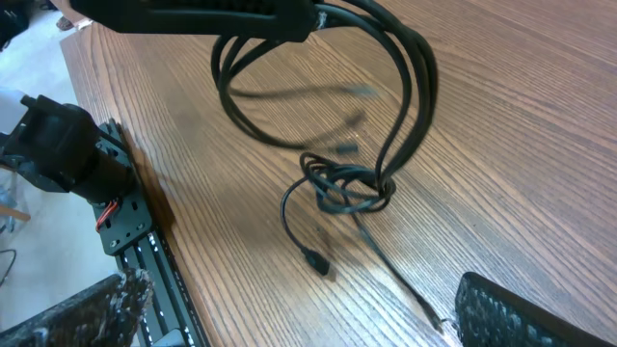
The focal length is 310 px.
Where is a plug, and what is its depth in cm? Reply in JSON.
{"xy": [318, 261], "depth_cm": 34.8}
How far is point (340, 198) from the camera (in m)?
0.381
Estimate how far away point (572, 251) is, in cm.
30.1
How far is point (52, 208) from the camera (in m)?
1.596
